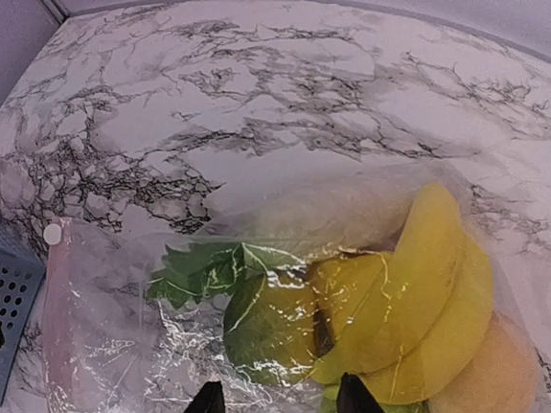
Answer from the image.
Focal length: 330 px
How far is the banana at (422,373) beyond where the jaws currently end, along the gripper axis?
3 centimeters
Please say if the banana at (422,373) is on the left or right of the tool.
right
